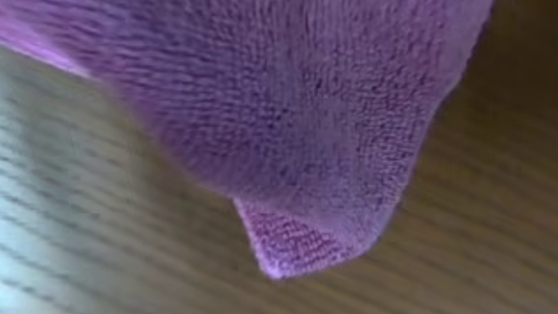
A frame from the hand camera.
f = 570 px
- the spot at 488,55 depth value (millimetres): 153
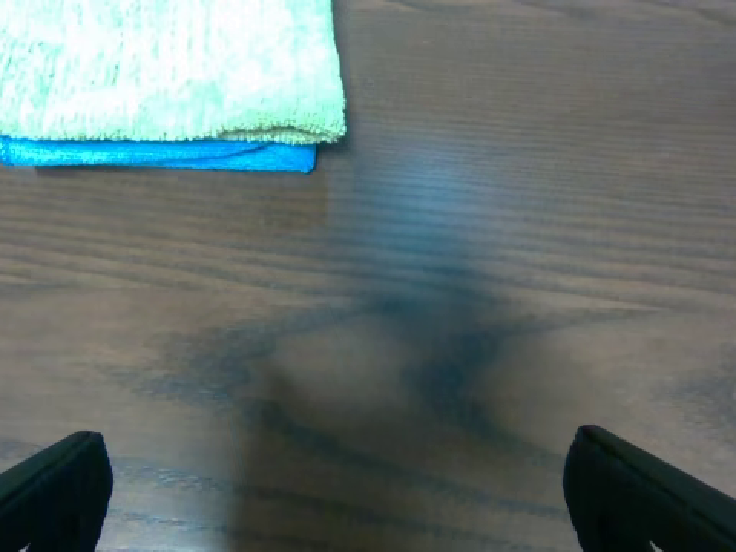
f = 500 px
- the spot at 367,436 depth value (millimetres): 192
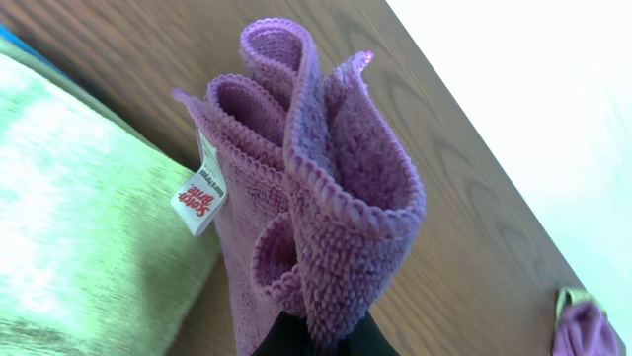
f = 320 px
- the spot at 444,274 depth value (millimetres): 395
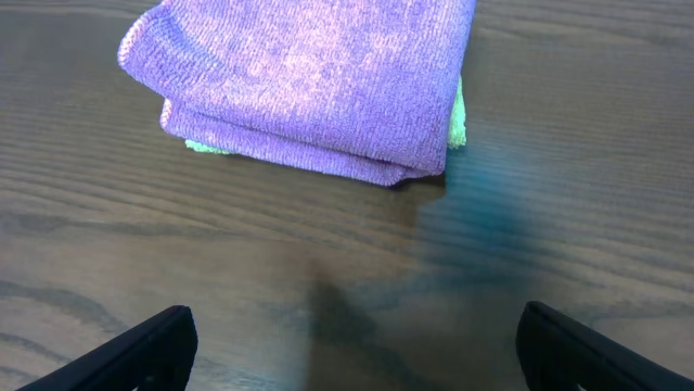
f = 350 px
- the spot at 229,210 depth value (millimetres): 211
